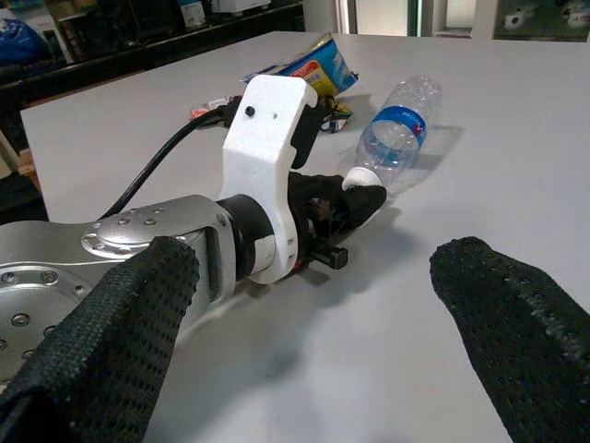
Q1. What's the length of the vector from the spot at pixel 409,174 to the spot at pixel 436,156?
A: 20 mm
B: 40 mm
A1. B

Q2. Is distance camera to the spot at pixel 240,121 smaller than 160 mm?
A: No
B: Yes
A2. A

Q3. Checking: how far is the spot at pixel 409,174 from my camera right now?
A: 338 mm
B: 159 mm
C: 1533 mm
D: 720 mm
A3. A

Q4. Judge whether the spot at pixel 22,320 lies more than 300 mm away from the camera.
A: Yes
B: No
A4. B

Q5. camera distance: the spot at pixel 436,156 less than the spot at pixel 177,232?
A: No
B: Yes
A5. A

